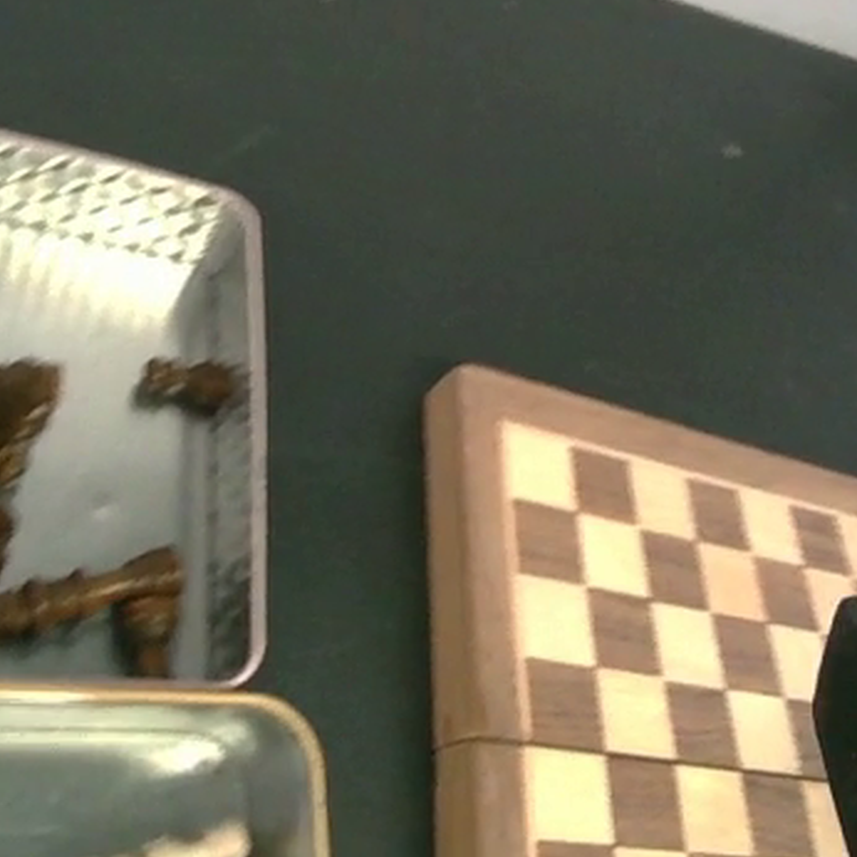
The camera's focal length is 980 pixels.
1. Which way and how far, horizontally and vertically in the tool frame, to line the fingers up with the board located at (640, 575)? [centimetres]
10.1 right, then 18.0 down
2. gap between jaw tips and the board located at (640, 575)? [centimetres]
30.6
